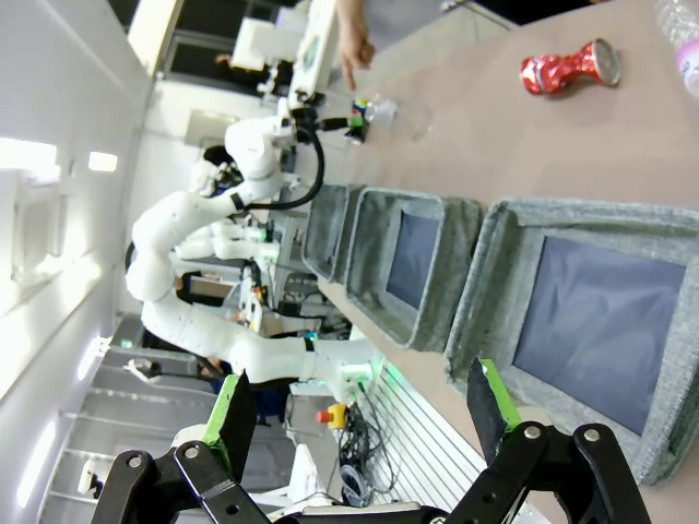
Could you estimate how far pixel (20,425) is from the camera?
207.0 centimetres.
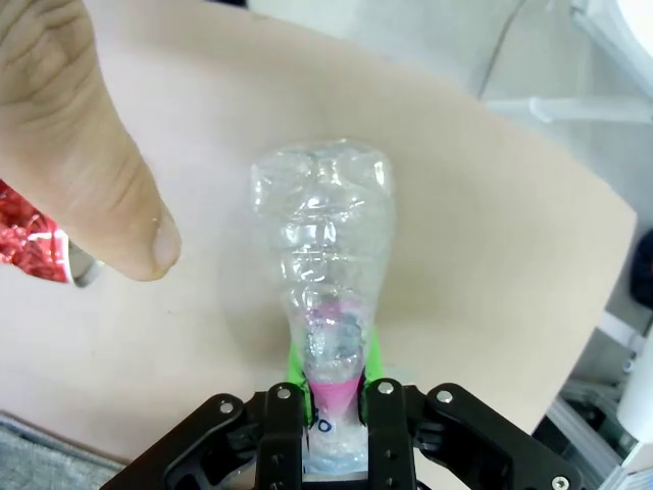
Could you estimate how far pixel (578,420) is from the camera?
95.1 centimetres.
